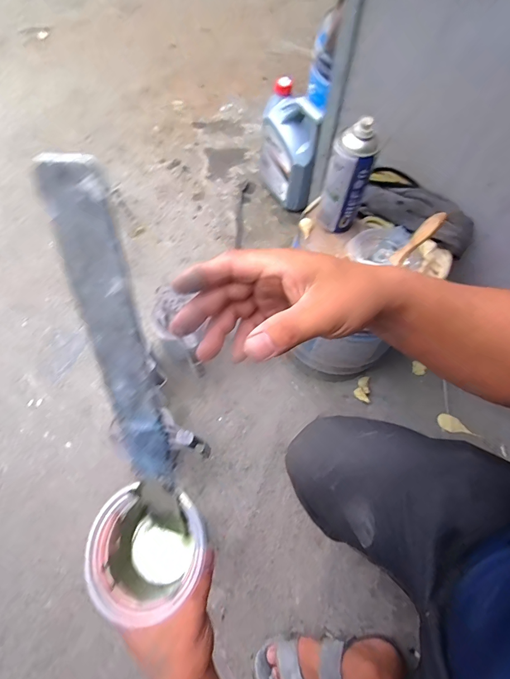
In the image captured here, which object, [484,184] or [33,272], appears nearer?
[484,184]

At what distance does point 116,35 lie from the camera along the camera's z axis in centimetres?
155.1

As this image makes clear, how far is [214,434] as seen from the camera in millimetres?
816

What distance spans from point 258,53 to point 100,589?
196.0 cm

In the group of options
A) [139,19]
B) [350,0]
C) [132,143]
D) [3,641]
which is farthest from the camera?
[139,19]

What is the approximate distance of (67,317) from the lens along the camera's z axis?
36.34 inches

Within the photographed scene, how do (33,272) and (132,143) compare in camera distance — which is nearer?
(33,272)

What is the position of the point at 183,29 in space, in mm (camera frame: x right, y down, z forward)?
(-294, -1279, 1496)

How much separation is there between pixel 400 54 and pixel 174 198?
763mm

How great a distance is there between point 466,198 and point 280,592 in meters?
0.793

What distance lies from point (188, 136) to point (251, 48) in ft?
2.296

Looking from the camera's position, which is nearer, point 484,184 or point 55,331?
point 484,184

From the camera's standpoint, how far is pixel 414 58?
507mm

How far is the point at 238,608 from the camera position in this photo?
2.243 ft

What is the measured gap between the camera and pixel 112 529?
0.951ft

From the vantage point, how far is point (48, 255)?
100.2cm

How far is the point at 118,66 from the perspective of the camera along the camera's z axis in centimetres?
149.5

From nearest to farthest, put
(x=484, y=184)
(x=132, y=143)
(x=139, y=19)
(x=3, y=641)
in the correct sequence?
(x=484, y=184), (x=3, y=641), (x=132, y=143), (x=139, y=19)

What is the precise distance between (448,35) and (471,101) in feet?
0.291

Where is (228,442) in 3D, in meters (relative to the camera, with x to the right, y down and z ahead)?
(-0.059, 0.232, 0.812)

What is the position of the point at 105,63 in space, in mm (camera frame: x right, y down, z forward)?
(-625, -1158, 1518)

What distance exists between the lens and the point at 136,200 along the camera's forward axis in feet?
3.652

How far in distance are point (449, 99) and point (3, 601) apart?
113.3 centimetres
